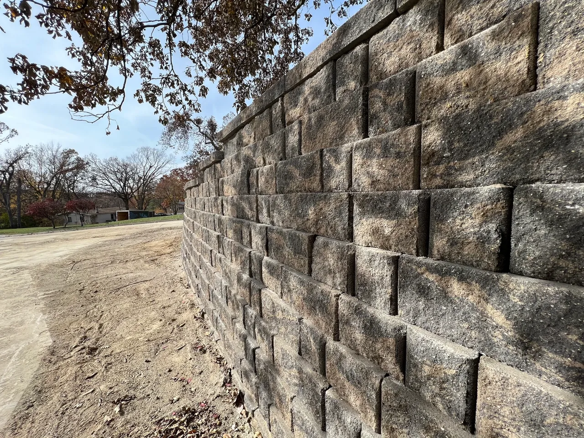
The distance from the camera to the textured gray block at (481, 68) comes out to 65.6 centimetres.
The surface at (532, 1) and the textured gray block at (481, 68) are 16.7 centimetres apart.
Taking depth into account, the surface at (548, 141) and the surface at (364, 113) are 38.6 centimetres apart.
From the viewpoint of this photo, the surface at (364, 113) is 71.8 centimetres away.
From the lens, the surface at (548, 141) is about 63.4 centimetres away.
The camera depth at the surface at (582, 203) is 62.5 centimetres.
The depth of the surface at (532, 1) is 63.9 centimetres.
